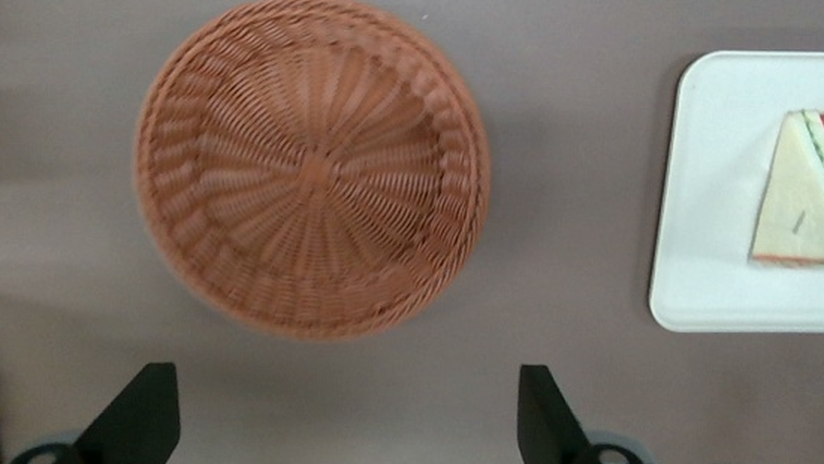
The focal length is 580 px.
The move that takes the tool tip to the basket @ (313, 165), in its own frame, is six centimetres to the left, one centimetre up and thirty-six centimetres forward.
